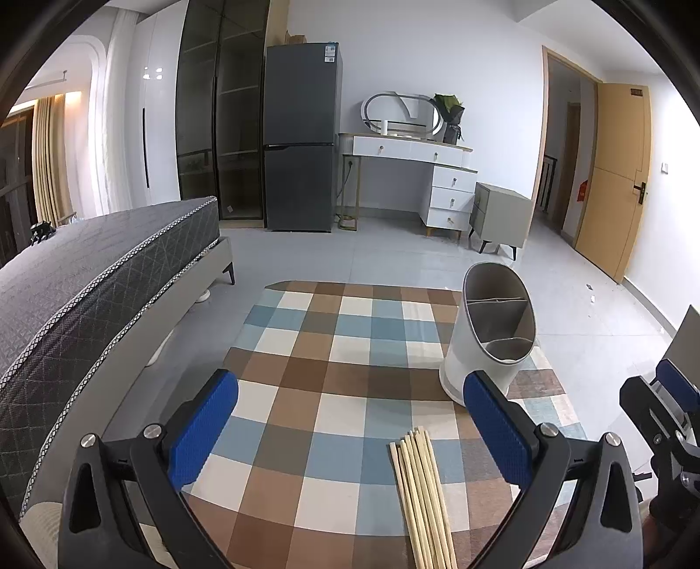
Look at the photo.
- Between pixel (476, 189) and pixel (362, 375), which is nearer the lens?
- pixel (362, 375)
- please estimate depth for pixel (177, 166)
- 1.69 m
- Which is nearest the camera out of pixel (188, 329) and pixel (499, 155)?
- pixel (188, 329)
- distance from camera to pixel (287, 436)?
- 0.30 m
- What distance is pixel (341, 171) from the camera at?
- 1.91 m
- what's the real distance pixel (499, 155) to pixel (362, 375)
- 2.37 m
